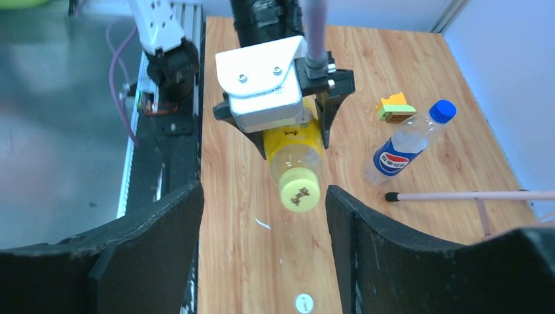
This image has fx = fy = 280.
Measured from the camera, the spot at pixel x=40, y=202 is 462 mm away.
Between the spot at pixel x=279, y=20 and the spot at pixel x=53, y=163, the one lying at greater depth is the spot at pixel x=53, y=163.
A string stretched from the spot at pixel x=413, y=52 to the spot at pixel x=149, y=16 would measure 700 mm.
